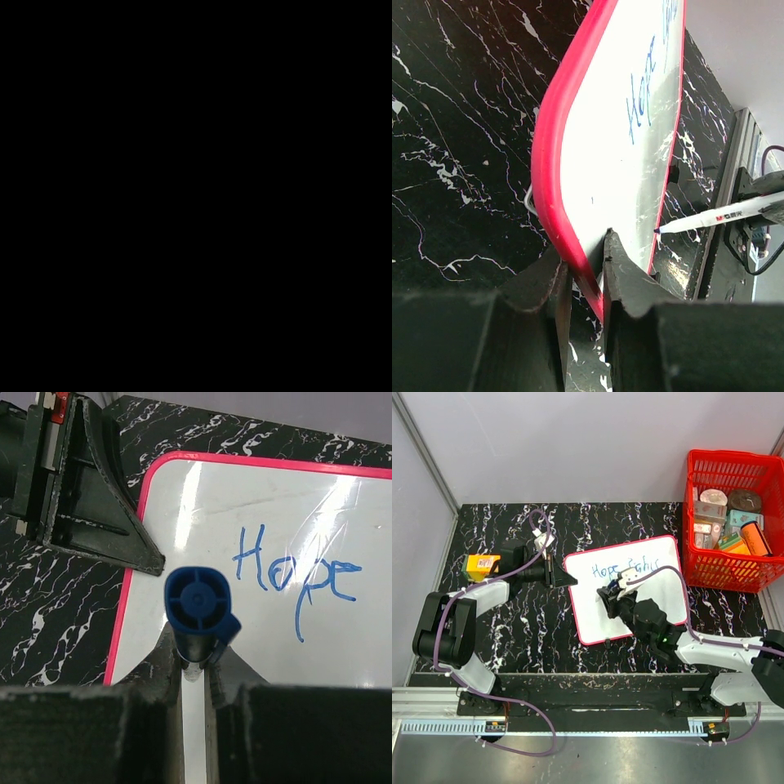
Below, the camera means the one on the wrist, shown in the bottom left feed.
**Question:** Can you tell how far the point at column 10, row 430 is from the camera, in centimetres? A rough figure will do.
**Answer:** I'd say 21 centimetres.

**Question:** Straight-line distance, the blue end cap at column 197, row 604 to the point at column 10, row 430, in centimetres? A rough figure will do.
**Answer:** Approximately 22 centimetres.

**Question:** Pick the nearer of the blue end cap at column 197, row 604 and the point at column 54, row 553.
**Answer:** That would be the blue end cap at column 197, row 604.

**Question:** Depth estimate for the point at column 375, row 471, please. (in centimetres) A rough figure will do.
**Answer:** The depth is 20 centimetres.

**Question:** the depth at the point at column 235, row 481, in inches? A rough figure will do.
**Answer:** Approximately 9 inches.

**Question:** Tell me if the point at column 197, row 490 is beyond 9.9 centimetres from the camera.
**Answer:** Yes

